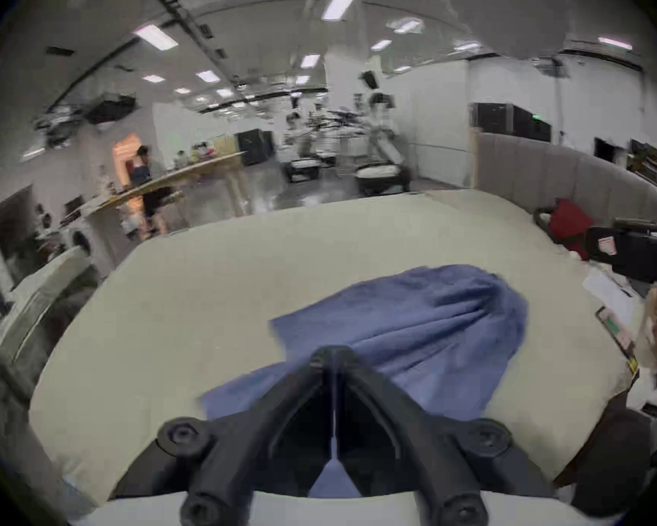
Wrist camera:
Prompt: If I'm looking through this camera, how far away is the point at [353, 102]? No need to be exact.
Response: roughly 452cm

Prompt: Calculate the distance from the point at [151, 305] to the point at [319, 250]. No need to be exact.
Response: roughly 53cm

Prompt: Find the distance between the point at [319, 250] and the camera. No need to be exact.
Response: roughly 63cm

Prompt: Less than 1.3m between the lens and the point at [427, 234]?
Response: yes

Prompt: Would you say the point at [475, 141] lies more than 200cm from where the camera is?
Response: no

